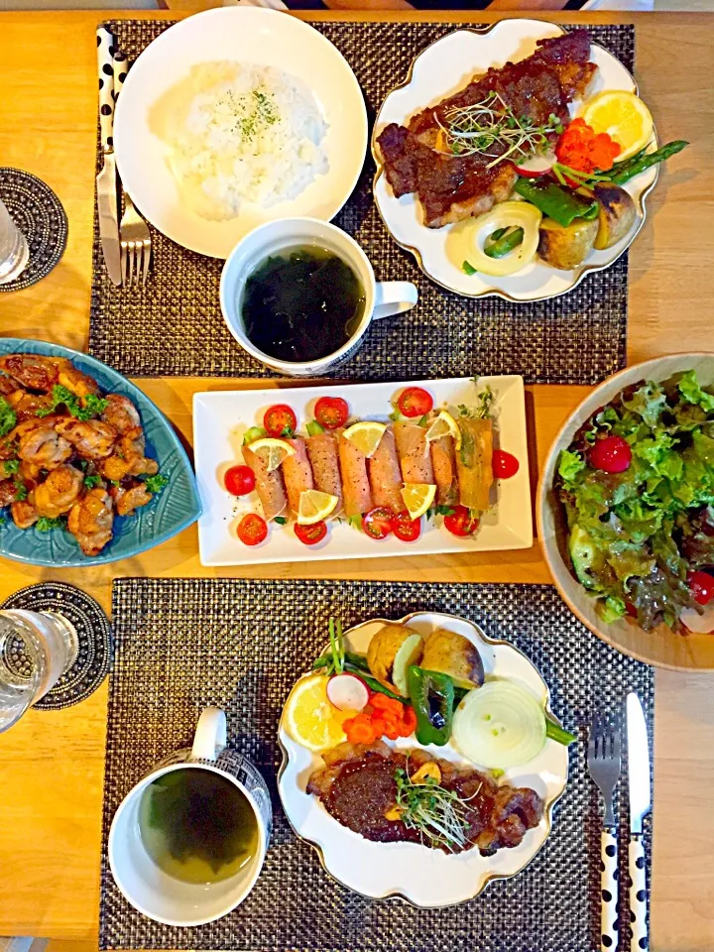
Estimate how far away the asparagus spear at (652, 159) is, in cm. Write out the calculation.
Edges: (610, 180), (682, 140)
Actual size ~ 6.7 cm
Size in the image = sqrt((682 - 610)**2 + (180 - 140)**2) = 82 px
Focal length ~ 720 px
Distance = focal length * actual size / size in the image = 720 * 6.7 / 82 = 58.8 cm
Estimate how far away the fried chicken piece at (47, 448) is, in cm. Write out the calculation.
Edges: (17, 451), (72, 451)
Actual size ~ 4.4 cm
Size in the image = 72 - 17 = 55 px
Distance = focal length * actual size / size in the image = 720 * 4.4 / 55 = 57.6 cm
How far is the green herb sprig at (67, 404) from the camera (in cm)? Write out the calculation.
Edges: (45, 401), (106, 404)
Actual size ~ 4.9 cm
Size in the image = sqrt((106 - 45)**2 + (404 - 401)**2) = 61 px
Distance = focal length * actual size / size in the image = 720 * 4.9 / 61 = 57.8 cm
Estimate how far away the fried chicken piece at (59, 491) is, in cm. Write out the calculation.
Edges: (80, 470), (37, 514)
Actual size ~ 4.9 cm
Size in the image = sqrt((80 - 37)**2 + (514 - 470)**2) = 62 px
Distance = focal length * actual size / size in the image = 720 * 4.9 / 62 = 56.9 cm
